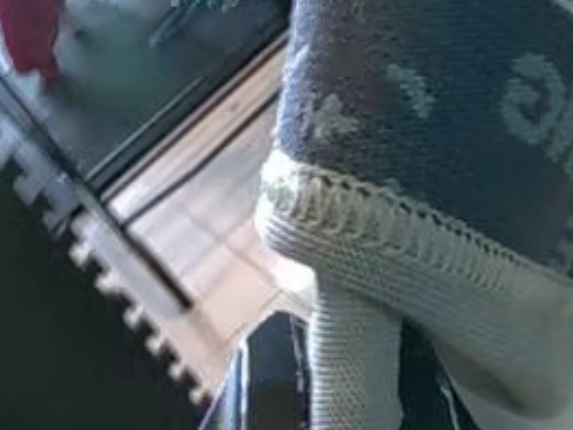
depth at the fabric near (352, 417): 76 mm
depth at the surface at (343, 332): 78 mm
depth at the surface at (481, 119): 79 mm
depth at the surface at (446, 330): 83 mm
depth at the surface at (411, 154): 78 mm
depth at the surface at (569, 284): 103 mm
